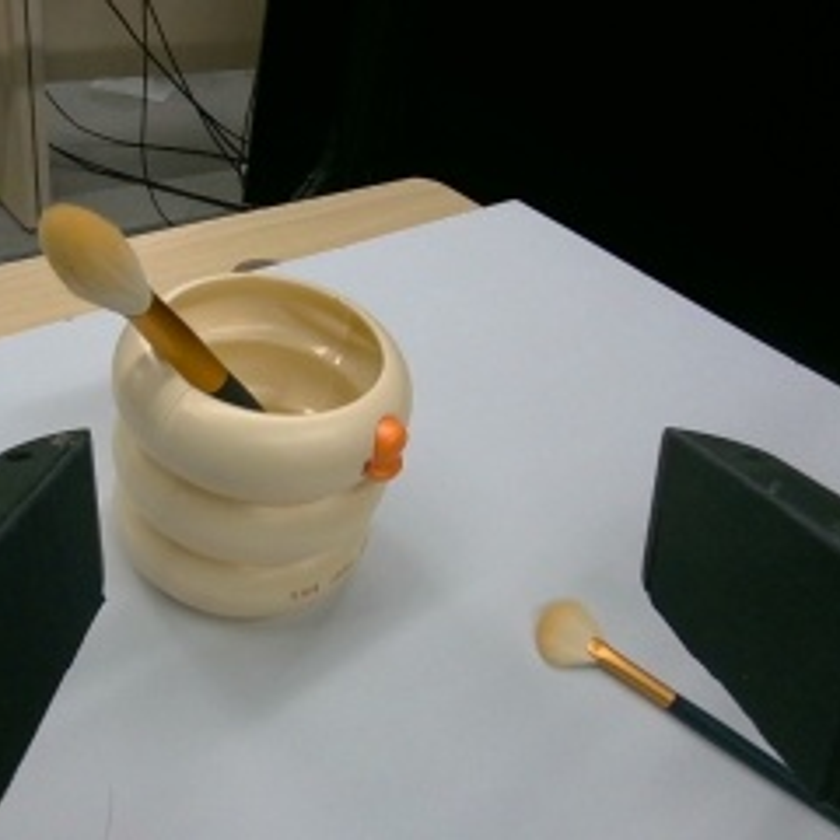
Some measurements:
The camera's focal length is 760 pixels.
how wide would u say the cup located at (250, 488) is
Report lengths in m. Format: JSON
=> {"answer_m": 0.101}
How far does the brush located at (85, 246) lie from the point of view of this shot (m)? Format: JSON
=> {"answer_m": 0.194}
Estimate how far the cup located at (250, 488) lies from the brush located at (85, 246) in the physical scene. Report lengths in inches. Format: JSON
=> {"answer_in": 3.4}
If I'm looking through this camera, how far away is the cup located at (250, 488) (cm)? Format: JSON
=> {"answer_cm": 23.5}
